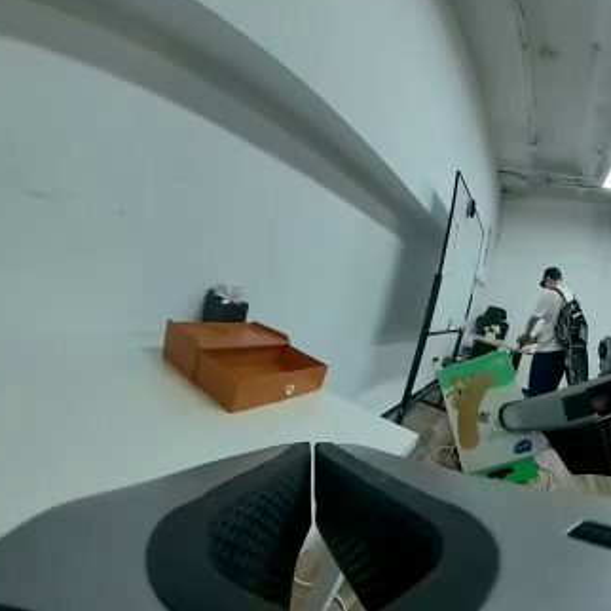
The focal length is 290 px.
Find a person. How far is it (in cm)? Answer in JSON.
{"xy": [558, 331], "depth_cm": 245.0}
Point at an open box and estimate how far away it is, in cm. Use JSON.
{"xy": [241, 363], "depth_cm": 74.4}
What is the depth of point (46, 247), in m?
0.551
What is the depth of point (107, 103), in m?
0.554
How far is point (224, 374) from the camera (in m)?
0.561
